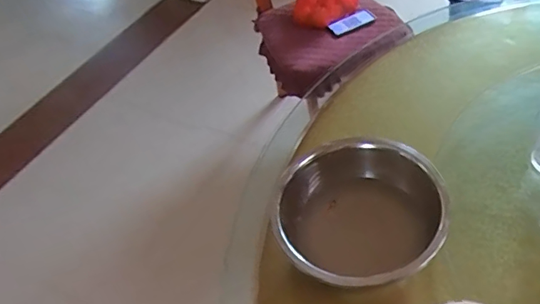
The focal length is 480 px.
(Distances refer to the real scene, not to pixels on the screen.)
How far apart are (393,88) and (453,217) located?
12.55 inches

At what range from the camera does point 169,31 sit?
2.728 meters

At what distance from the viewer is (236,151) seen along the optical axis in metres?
1.903

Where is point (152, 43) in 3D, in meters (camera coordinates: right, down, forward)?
(-0.609, -0.575, 2.731)

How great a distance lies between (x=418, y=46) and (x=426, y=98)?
143mm

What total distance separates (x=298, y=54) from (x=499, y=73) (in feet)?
2.577

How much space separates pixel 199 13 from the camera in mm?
2631

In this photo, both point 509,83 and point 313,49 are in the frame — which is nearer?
point 509,83

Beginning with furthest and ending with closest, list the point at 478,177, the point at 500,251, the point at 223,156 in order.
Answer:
the point at 223,156, the point at 478,177, the point at 500,251

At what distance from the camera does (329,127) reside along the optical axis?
0.949 m

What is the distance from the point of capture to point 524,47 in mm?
1006

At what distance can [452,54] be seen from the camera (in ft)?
3.276

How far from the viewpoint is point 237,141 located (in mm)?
1928

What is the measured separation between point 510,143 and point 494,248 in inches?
9.86

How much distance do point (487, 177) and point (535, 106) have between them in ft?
0.669

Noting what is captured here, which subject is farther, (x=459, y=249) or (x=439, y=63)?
(x=439, y=63)

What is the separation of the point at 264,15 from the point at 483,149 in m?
1.110

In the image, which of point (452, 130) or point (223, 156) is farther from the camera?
point (223, 156)

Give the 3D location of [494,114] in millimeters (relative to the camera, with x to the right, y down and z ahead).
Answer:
(446, -77, 907)

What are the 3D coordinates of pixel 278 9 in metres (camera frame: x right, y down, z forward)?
(0.035, -0.505, 1.755)

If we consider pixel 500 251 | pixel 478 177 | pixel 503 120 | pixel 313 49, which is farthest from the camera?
pixel 313 49

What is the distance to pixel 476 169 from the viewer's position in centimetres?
83.0

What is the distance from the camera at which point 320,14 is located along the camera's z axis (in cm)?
163.5
